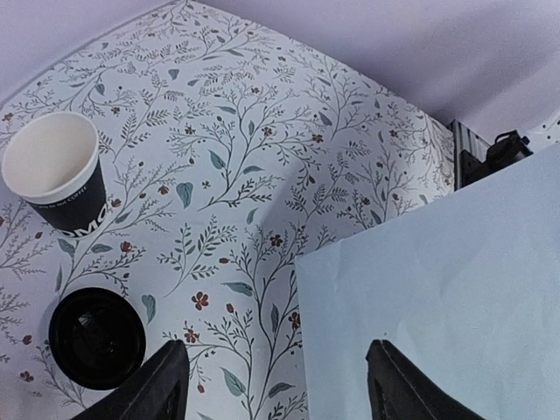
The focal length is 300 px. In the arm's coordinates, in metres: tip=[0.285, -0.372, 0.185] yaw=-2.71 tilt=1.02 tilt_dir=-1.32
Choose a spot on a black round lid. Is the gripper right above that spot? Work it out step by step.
Black round lid: at (96, 330)
Going straight down, the gripper lands at: (222, 364)
Gap right in the picture ≈ -0.120 m
Gap up in the picture ≈ 0.015 m
Picture right, in the arm's axes = (cos(yaw), sin(yaw)) = (cos(-2.71), sin(-2.71)) = (-0.908, -0.418)
Picture up, in the arm's axes = (-sin(yaw), cos(yaw)) = (0.418, -0.908)
Move = gap right × picture right + gap up × picture up = -0.120 × (-0.908, -0.418) + 0.015 × (0.418, -0.908) = (0.115, 0.037) m
Goal = tip + move = (0.285, -0.372) + (0.115, 0.037) = (0.400, -0.335) m
Distance to move = √(0.115² + 0.037²) = 0.121 m
Lined up (within 0.02 m)? 0.121 ≥ 0.02, so no
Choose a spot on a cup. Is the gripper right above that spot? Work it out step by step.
Cup: at (51, 166)
Going straight down, the gripper lands at: (222, 364)
Gap right in the picture ≈ -0.185 m
Gap up in the picture ≈ 0.143 m
Picture right, in the arm's axes = (cos(yaw), sin(yaw)) = (cos(-2.71), sin(-2.71)) = (-0.908, -0.418)
Picture up, in the arm's axes = (-sin(yaw), cos(yaw)) = (0.418, -0.908)
Move = gap right × picture right + gap up × picture up = -0.185 × (-0.908, -0.418) + 0.143 × (0.418, -0.908) = (0.228, -0.053) m
Goal = tip + move = (0.285, -0.372) + (0.228, -0.053) = (0.513, -0.425) m
Distance to move = √(0.228² + (-0.053)²) = 0.234 m
Lined up (within 0.02 m)? 0.234 ≥ 0.02, so no
